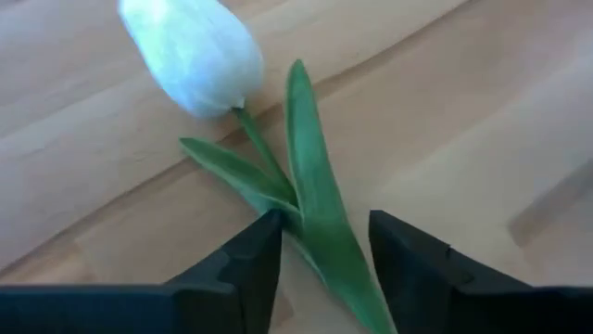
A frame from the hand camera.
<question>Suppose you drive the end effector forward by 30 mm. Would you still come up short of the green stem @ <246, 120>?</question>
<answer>Nope</answer>
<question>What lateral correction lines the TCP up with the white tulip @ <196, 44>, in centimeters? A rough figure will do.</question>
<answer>4 cm to the left</answer>
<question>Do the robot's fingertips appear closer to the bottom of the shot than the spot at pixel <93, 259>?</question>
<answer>Nope</answer>
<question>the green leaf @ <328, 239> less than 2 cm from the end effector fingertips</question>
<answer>Yep</answer>
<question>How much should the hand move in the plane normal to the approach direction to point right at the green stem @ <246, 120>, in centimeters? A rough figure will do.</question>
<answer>3 cm to the left, 3 cm up</answer>
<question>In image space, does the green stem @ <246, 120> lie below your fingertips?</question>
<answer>Nope</answer>
